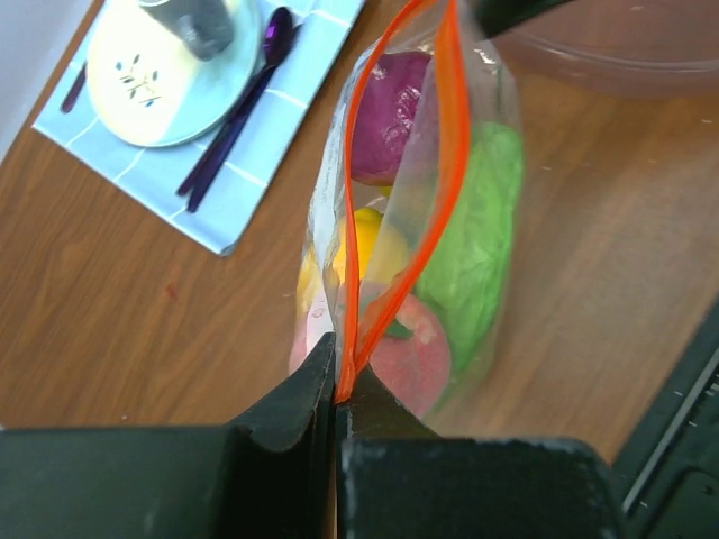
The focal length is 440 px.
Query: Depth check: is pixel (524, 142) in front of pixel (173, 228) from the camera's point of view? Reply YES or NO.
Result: YES
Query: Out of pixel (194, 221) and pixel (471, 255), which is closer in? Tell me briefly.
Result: Pixel (471, 255).
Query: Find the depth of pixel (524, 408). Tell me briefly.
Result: The camera is 34.8 cm from pixel (524, 408).
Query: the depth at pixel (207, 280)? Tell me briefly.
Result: I'd say 43.1 cm.
